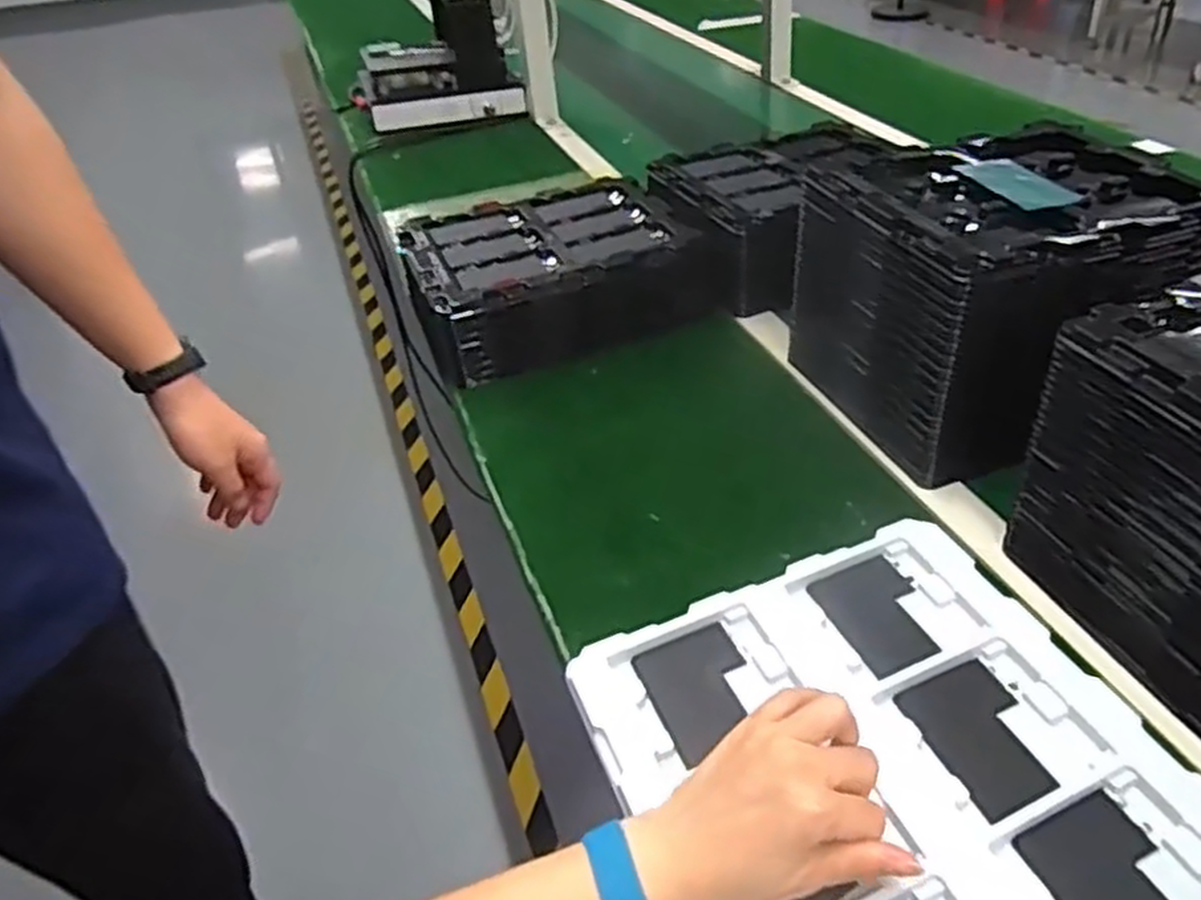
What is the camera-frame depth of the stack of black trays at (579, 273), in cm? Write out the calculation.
Edges: (416, 310), (708, 236)
Physical span across the view ≈ 32.1 cm
Span in pixels = √((708 − 416)² + (310 − 236)²) = 301 px
Focal length ≈ 870 px
Depth = focal length × physical span / span in pixels = 870 × 32.1 / 301 = 92.8 cm
